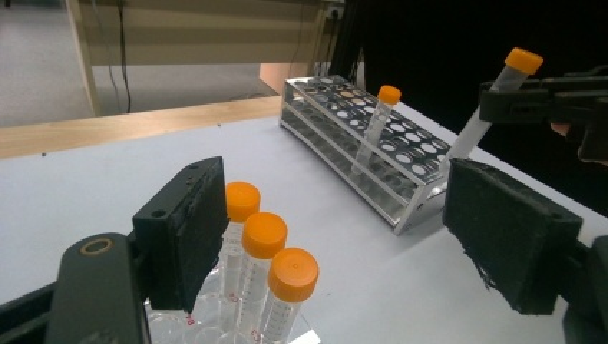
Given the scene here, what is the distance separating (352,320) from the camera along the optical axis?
0.248 meters

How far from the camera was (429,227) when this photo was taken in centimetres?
35.7

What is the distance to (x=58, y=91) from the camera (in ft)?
5.840

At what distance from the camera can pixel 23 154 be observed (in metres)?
0.349

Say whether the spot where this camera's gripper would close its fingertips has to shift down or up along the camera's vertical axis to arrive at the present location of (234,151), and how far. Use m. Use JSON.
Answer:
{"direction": "up", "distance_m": 0.029}

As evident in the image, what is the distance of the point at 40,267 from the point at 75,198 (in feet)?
0.250

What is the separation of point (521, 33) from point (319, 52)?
1.105 meters

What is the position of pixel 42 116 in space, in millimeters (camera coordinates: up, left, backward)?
(279, 1318, -1554)

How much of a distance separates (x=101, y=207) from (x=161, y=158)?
0.090 m

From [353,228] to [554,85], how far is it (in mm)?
211

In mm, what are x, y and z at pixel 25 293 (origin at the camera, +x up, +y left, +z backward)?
(-84, 194, -216)

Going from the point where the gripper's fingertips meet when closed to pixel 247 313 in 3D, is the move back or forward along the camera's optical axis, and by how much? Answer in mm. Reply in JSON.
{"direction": "forward", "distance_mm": 53}

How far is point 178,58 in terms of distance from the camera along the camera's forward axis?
4.935ft

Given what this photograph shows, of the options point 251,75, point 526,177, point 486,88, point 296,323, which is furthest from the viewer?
point 251,75

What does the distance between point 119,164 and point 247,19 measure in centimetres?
143.4

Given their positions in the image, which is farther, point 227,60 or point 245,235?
point 227,60

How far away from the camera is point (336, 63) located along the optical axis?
158.6 cm

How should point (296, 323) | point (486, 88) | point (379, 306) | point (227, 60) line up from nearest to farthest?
point (296, 323) → point (486, 88) → point (379, 306) → point (227, 60)

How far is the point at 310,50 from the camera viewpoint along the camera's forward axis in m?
1.827

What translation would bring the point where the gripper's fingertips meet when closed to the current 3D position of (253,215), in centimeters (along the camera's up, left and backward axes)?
(-1.9, 3.4, -3.8)

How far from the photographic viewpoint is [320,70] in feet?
6.349

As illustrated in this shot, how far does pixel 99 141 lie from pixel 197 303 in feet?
1.075

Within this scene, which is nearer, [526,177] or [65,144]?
[65,144]

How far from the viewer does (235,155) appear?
39.4 cm

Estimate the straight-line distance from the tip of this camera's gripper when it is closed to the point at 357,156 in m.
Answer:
0.255

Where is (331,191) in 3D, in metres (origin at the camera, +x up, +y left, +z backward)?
(-0.023, -0.033, -0.374)

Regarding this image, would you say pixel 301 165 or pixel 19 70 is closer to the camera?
pixel 301 165
